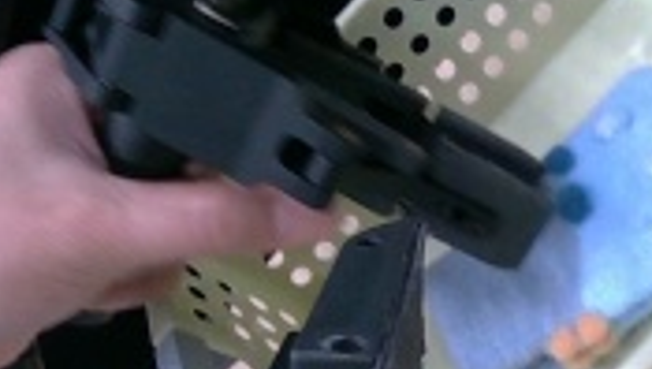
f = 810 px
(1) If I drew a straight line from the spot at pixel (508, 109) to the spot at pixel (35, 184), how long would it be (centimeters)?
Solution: About 19.7 cm, straight-line.
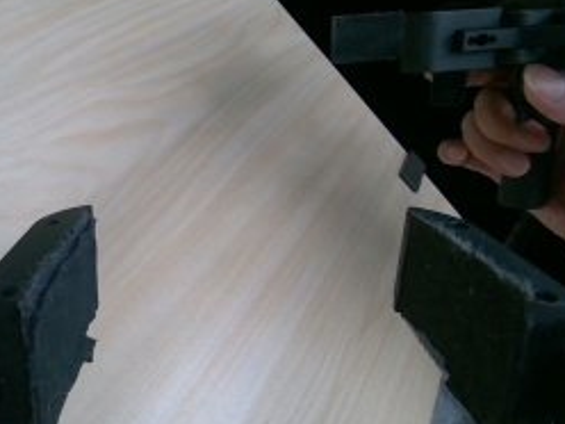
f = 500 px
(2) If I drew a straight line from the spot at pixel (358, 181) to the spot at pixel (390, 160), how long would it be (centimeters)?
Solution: About 6.1 cm, straight-line.
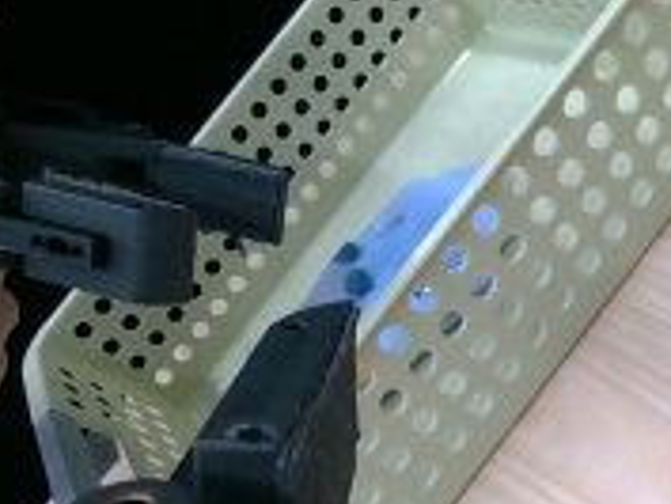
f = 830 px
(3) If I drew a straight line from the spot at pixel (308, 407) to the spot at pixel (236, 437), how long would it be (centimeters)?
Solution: About 0.8 cm, straight-line.
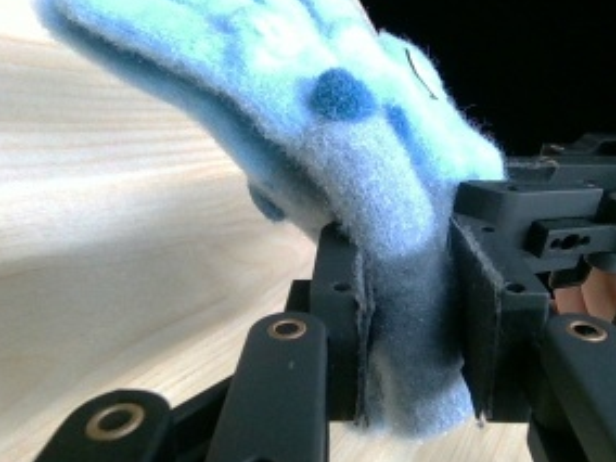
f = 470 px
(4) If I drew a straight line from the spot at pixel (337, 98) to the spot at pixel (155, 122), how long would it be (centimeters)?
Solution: About 15.1 cm, straight-line.
